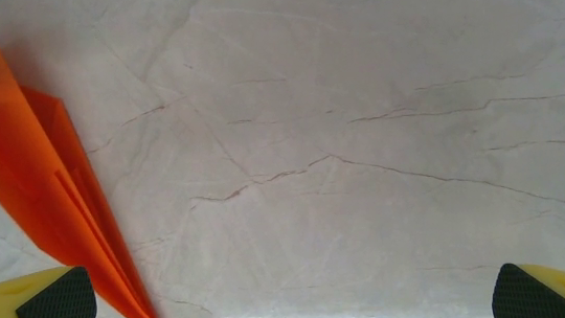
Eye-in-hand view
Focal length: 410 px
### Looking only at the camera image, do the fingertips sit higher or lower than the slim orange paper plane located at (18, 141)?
lower

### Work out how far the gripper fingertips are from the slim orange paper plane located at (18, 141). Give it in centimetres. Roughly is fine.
18

